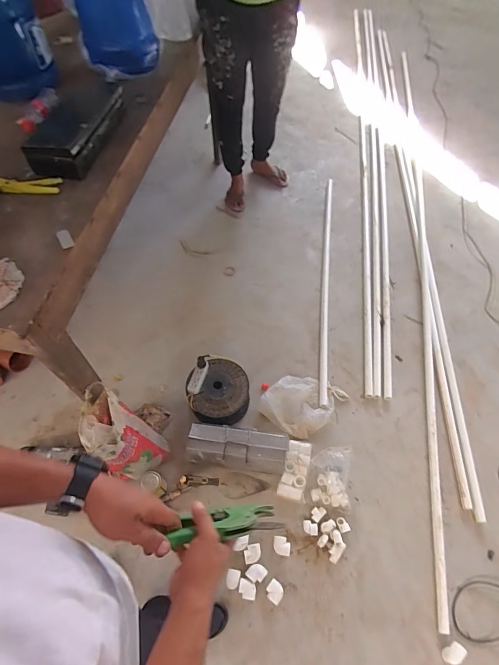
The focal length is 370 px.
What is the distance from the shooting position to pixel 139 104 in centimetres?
133.9

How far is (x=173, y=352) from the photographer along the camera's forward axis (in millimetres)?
1777

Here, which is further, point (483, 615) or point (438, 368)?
point (438, 368)

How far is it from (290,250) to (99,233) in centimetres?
115.2

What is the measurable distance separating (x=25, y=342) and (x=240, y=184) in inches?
65.18

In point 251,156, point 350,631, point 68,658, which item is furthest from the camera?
point 251,156

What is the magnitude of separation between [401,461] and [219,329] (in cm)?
99.7

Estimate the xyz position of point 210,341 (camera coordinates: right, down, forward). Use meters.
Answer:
(-0.181, 0.071, 1.798)

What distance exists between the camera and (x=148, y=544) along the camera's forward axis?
439mm

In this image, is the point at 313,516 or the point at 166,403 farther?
the point at 166,403

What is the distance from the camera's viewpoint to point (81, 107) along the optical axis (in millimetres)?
1215

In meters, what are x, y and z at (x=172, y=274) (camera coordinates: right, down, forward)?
(-0.401, -0.271, 2.020)

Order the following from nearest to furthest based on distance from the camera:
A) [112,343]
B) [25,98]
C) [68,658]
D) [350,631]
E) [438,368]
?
[68,658], [350,631], [25,98], [438,368], [112,343]

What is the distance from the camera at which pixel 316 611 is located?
3.653 ft

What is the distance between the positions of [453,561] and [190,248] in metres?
1.840

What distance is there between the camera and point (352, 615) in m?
1.113

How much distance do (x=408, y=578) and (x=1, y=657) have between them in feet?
4.332

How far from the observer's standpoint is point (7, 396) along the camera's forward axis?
1.574m

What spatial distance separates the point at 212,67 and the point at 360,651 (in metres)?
2.311

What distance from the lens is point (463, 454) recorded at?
1.408 metres

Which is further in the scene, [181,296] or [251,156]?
[251,156]

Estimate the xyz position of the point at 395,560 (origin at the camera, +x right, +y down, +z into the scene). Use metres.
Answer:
(0.507, 0.802, 1.190)

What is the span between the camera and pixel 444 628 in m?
1.067
